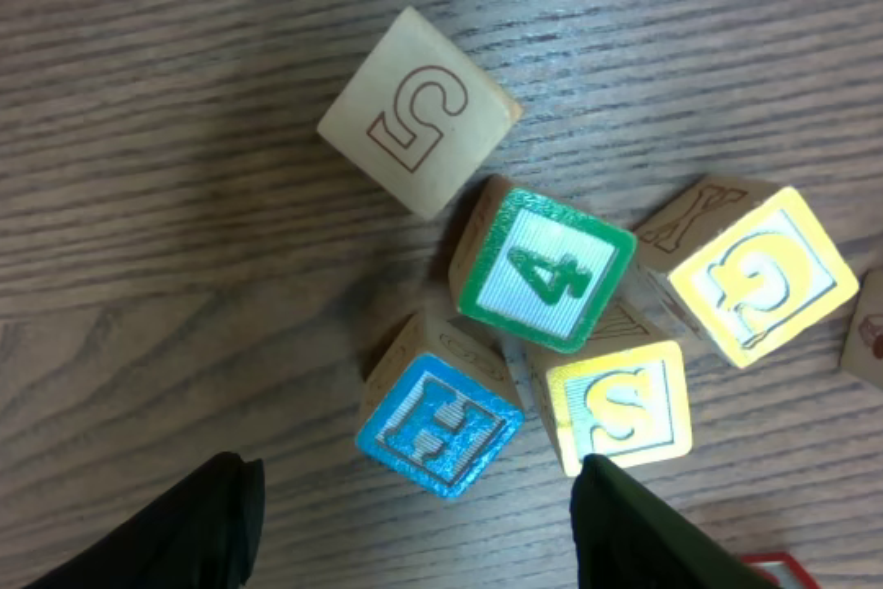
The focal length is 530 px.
1. Looking at the picture, what's the actual width of the numbered block at pixel column 417, row 121 in cm? Just the number.
3.0
2. How far apart are the cube at pixel column 741, row 260 and the numbered block at pixel column 417, row 121 in real space, point to point in cm? Just the number.
7.3
3. Depth reading at the cube at pixel column 741, row 260 in cm? Just the number.
11.0
